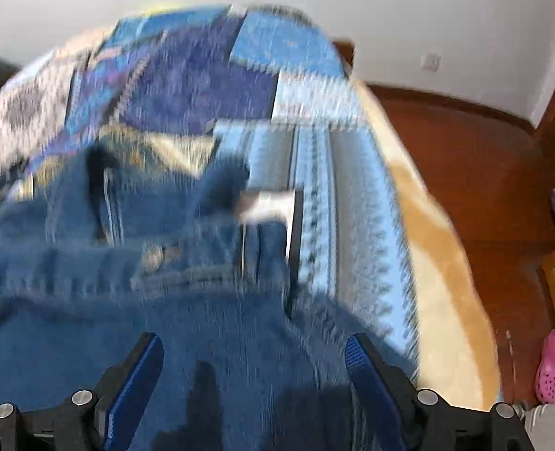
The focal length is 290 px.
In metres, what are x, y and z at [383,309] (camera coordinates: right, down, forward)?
(0.067, 0.050, 0.169)

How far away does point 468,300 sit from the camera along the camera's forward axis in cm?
18.8

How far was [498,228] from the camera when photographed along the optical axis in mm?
865

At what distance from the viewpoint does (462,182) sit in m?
1.000

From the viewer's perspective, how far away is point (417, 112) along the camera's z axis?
4.185 feet

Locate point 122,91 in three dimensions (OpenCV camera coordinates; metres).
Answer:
(-0.211, -0.197, 0.341)

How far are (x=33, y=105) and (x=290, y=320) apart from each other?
602 millimetres

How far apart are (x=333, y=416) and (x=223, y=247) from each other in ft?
0.385

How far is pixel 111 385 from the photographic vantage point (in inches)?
2.57

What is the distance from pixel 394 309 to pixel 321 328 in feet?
0.166

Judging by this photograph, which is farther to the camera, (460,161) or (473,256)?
(460,161)

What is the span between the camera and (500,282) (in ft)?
2.427

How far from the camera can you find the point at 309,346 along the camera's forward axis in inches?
5.92

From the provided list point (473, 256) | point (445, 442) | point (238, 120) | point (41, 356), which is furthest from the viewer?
point (473, 256)

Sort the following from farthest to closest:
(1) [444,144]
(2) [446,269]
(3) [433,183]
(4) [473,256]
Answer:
(1) [444,144] → (3) [433,183] → (4) [473,256] → (2) [446,269]

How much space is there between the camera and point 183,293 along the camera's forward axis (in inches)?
6.55

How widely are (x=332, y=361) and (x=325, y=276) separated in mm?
59

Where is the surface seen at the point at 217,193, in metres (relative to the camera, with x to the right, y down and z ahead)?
(-0.042, -0.023, 0.203)

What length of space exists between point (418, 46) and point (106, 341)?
5.110 ft

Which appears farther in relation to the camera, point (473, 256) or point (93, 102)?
point (473, 256)

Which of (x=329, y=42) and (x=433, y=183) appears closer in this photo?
(x=329, y=42)

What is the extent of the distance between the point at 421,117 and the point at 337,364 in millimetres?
1442

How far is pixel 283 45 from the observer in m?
0.464
